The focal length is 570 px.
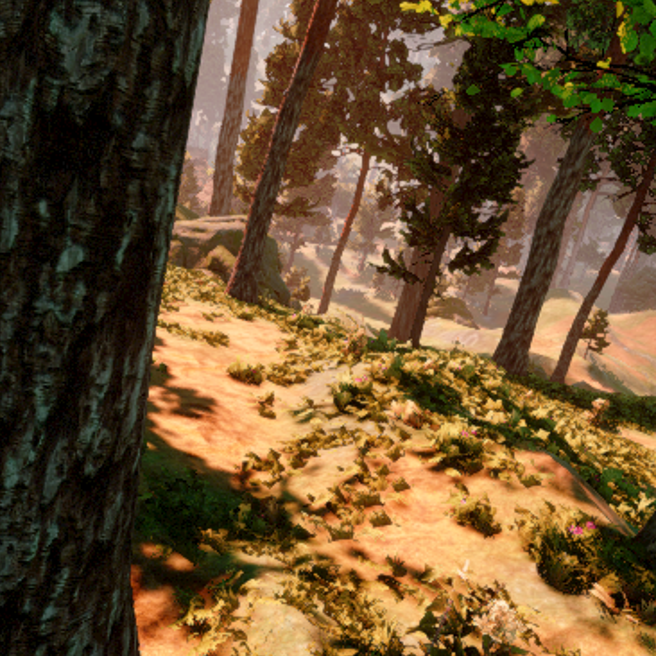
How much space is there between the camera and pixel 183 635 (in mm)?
4131

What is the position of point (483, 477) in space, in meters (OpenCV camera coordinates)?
(1.69, 1.67, 7.09)

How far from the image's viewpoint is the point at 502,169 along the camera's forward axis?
23064 millimetres

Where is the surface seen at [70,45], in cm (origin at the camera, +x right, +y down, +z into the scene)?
(-89, -98, 180)

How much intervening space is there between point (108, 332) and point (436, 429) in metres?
6.13

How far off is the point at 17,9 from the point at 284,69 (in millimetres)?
44702

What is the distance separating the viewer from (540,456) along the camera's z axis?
7.55 meters

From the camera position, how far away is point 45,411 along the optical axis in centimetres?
226

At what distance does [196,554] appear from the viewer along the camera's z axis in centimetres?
503

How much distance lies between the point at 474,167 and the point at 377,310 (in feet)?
157

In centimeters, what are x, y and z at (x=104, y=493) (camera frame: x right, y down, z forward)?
(-103, 76, 257)

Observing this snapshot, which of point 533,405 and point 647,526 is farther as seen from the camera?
point 533,405

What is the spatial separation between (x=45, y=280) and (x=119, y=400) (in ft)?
2.17

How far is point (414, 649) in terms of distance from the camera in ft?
14.1

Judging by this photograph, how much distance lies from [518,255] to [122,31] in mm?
77446

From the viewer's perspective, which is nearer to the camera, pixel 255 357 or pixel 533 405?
pixel 255 357

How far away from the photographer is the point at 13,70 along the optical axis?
181 cm

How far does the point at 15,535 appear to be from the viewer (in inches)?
93.0

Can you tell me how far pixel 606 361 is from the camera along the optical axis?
1889 inches

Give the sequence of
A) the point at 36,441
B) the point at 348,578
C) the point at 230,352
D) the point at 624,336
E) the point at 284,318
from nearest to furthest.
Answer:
the point at 36,441, the point at 348,578, the point at 230,352, the point at 284,318, the point at 624,336

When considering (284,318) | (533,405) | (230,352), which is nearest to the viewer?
(230,352)

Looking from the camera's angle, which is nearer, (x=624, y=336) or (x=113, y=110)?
(x=113, y=110)

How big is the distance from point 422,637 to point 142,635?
77.9 inches
